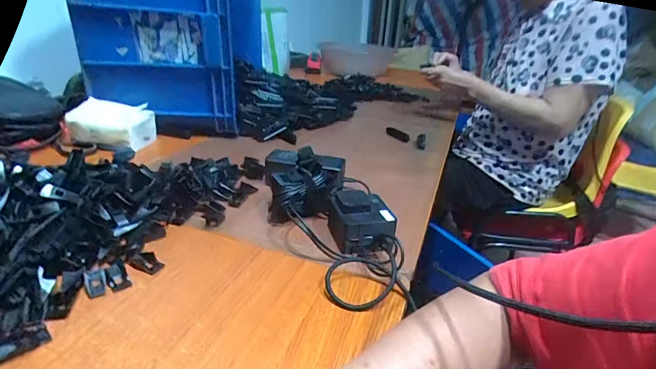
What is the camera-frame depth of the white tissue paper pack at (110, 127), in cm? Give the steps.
Edge pixels: (64, 118), (156, 129)
Real size across the line of sight ≈ 18.7 cm
Size in pixels = √((156 - 64)² + (129 - 118)²) = 93 px
Focal length ≈ 370 px
Distance = focal length × real size / size in pixels = 370 × 18.7 / 93 = 74.4 cm
